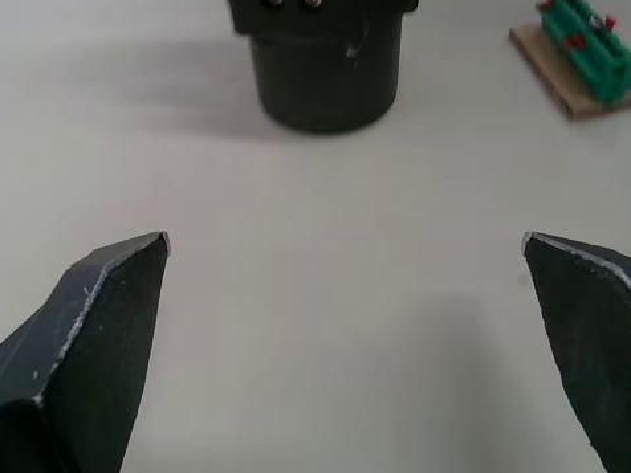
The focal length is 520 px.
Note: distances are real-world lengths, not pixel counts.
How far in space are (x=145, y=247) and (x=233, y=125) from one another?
0.295ft

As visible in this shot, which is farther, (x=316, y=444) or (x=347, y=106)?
(x=347, y=106)

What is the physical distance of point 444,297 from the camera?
115 mm

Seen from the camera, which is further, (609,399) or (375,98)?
(375,98)

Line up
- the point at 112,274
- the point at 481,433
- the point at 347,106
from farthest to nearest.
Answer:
the point at 347,106, the point at 481,433, the point at 112,274

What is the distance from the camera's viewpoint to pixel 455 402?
0.101m

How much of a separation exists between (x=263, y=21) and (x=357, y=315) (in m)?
0.074

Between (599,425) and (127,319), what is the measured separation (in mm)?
72

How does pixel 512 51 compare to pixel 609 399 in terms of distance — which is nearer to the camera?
pixel 609 399

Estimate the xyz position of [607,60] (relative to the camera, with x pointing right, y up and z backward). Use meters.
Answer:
(0.088, 0.053, -0.158)

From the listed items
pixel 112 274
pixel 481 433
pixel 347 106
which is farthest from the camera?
pixel 347 106

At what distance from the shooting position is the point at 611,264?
7.7 centimetres

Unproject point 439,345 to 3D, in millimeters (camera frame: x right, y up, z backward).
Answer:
(25, -22, -109)

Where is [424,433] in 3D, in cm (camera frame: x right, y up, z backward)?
(2.0, -3.7, -9.9)

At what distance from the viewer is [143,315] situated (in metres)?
0.085

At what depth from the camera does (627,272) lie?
75 millimetres

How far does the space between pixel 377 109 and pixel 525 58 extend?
64 mm

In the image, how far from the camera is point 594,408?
0.080 m

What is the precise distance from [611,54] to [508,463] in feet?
0.427

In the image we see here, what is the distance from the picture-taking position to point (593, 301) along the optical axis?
80mm

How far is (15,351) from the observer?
6.2 cm

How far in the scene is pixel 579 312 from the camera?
0.274 feet
